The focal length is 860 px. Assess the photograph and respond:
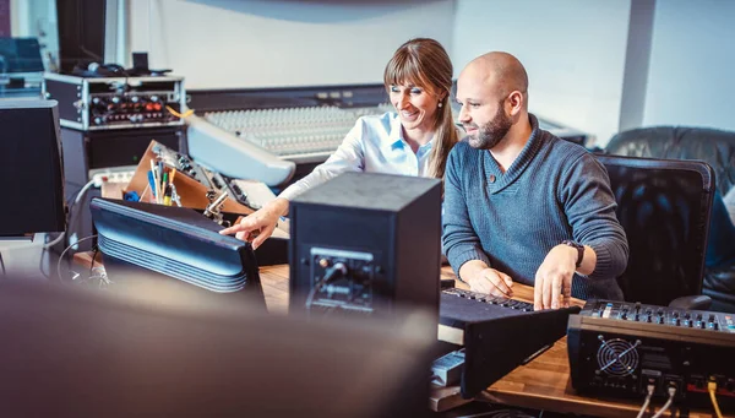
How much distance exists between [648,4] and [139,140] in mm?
2790

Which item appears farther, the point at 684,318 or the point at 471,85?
the point at 471,85

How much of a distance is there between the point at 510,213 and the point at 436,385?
88 centimetres

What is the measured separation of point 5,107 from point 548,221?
1370mm

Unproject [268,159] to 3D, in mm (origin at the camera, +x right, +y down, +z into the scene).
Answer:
(-393, -195, 3418)

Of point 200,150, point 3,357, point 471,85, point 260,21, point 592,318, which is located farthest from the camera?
point 260,21

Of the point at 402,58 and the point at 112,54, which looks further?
the point at 112,54

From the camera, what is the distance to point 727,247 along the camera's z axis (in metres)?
3.52

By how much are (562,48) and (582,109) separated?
13.9 inches

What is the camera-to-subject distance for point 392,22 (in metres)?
4.79

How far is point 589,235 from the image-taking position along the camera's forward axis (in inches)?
81.4

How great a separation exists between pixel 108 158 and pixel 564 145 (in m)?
2.04

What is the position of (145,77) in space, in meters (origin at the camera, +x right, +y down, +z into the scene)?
(-0.92, -0.54, 3.53)

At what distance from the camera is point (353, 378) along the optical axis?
2.30 feet

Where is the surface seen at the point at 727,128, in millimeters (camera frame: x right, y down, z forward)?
(1892, -426, 4516)

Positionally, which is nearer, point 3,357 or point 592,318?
point 3,357

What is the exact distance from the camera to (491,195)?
90.1 inches

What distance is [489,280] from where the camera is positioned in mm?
1987

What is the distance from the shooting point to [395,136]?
263cm

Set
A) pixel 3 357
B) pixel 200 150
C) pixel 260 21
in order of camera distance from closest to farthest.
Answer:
1. pixel 3 357
2. pixel 200 150
3. pixel 260 21

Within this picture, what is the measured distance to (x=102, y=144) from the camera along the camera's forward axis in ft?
11.5

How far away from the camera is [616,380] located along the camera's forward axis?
1.46 metres

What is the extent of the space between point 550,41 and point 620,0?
0.44 metres
